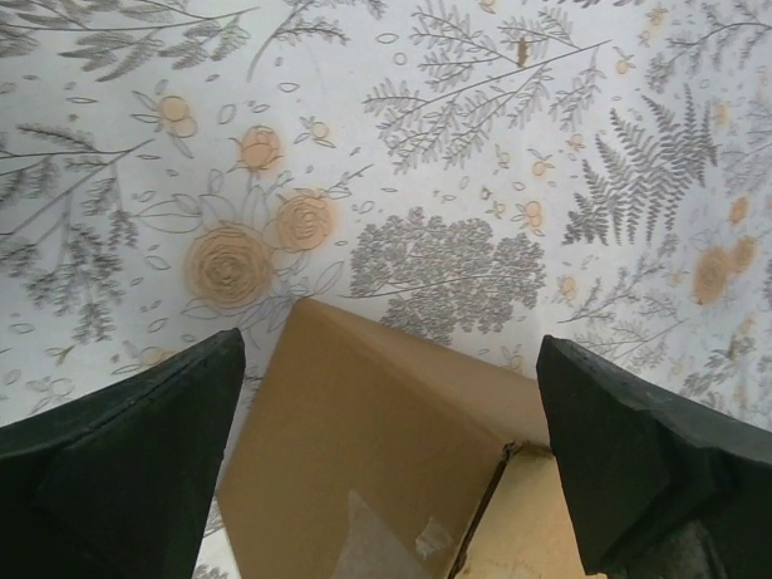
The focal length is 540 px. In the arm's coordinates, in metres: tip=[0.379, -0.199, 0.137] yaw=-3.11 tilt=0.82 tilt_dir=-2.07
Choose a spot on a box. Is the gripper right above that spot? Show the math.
Box: pixel (389, 484)
Going straight down, the gripper lands at: (268, 279)
Offset right in the image ≈ 0.004 m
Offset up in the image ≈ -0.045 m
Image right, in the arm's axes = (cos(yaw), sin(yaw)) = (cos(-3.11), sin(-3.11)) = (-1.000, -0.032)
Image up, in the arm's axes = (-sin(yaw), cos(yaw)) = (0.032, -1.000)
Move = offset right × image right + offset up × image up = 0.004 × (-1.000, -0.032) + (-0.045) × (0.032, -1.000) = (-0.005, 0.045) m
New position = tip + move = (0.379, -0.199) + (-0.005, 0.045) = (0.374, -0.154) m
Distance to move = √((-0.005)² + 0.045²) = 0.045 m
Lined up (within 0.02 m)? 0.045 ≥ 0.02, so no
